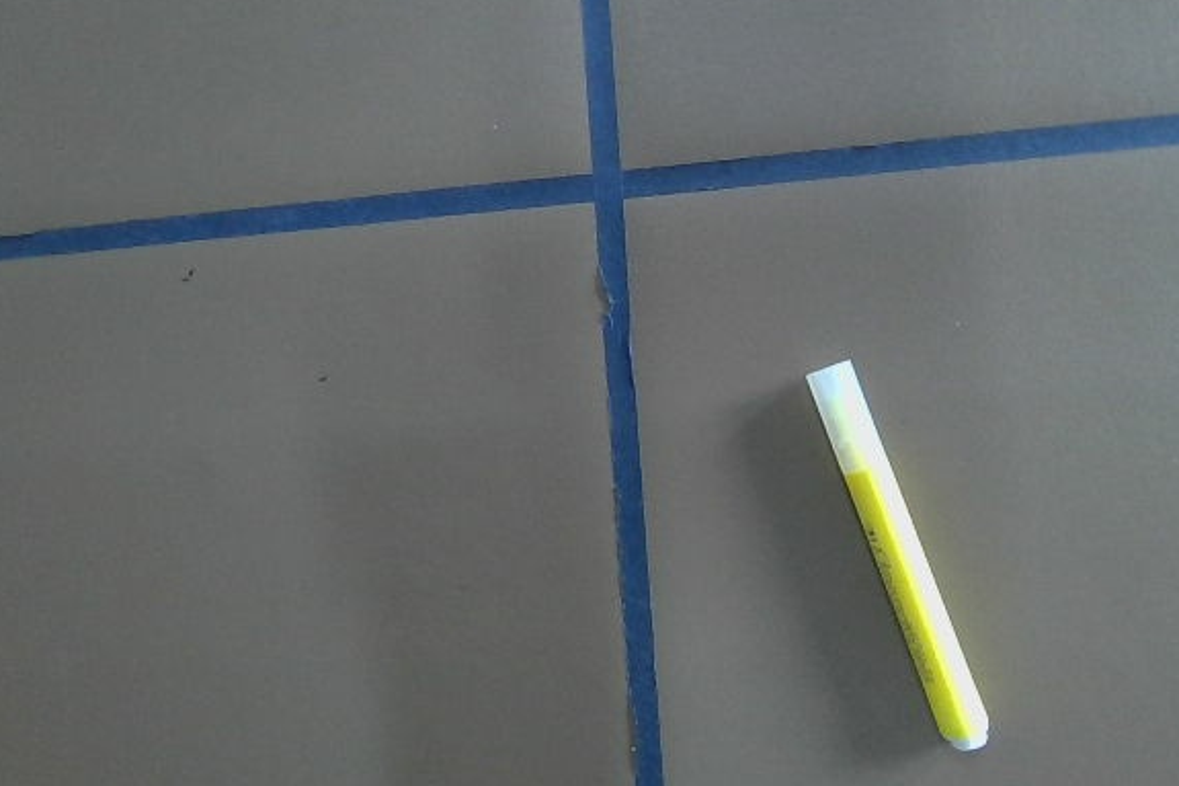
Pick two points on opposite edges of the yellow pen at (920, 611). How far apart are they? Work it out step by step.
Actual span ≈ 13.4 cm
Opposite edges: (828, 368), (972, 748)
Span in the image = √((972 - 828)² + (748 - 368)²) = 406 px
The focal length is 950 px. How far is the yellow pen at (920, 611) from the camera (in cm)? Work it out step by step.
Depth = focal length × actual span / span in the image = 950 × 13.4 / 406 = 31.4 cm
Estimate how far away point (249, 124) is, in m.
0.352
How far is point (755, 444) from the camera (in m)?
0.329
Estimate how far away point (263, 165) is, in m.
0.351
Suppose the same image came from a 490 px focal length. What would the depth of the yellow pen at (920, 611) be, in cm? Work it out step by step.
Depth = focal length × actual span / span in the image = 490 × 13.4 / 406 = 16.2 cm
